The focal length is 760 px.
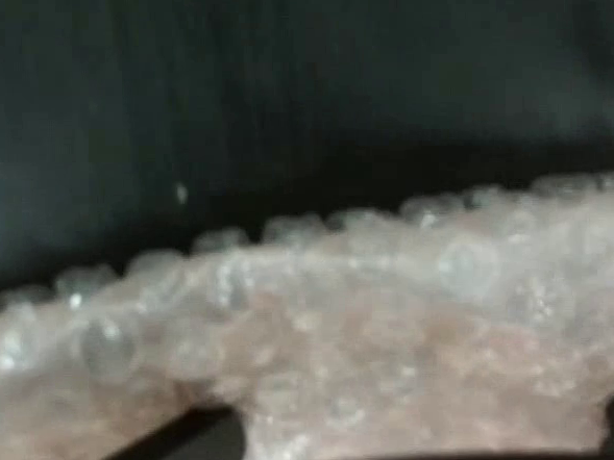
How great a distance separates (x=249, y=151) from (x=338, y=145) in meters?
0.015

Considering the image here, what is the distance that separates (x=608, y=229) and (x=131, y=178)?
0.081 m

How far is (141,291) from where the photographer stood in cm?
12.5

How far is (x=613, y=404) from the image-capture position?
144 mm

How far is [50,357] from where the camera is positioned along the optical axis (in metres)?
0.123

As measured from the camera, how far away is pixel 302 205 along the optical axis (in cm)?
13.1

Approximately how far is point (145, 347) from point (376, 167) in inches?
1.95

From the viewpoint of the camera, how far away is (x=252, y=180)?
12.8 centimetres

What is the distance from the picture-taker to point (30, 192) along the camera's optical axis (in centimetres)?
12.2

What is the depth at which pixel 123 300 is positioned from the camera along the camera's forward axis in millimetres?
124

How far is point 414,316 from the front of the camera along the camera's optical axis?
13.4cm

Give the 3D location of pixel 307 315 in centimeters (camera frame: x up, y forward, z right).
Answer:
(-1.5, 13.1, 0.0)

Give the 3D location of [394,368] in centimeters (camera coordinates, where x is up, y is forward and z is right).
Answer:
(-2.5, 13.6, 1.5)

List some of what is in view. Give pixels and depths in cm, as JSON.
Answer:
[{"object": "plastic sheet", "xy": [406, 333], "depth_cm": 13.5}]

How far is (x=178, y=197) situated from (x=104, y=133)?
16 millimetres
